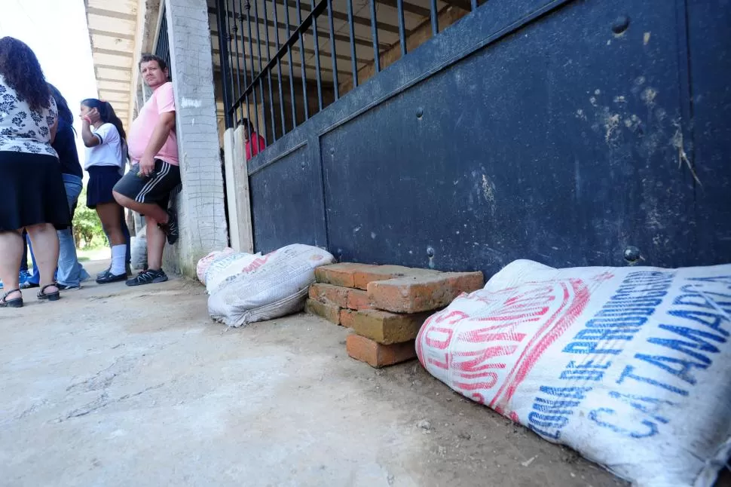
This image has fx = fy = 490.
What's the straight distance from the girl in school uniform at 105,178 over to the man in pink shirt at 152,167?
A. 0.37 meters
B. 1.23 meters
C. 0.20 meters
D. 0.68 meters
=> D
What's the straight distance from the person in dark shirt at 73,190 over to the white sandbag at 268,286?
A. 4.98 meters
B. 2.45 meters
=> B
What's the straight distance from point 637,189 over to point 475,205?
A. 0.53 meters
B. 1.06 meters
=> A
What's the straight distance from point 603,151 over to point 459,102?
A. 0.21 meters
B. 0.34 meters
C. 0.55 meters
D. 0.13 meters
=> C
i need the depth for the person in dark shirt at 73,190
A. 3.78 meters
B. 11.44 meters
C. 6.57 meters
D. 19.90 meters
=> A
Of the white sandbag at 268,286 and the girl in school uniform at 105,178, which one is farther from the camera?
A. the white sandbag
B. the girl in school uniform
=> B
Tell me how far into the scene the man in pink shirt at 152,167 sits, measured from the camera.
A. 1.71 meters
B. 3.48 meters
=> B
